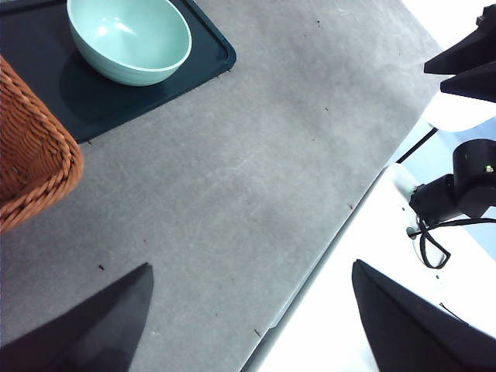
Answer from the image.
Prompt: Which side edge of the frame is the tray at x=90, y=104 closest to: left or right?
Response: left

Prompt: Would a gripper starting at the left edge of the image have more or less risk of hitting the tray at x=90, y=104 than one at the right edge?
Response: more

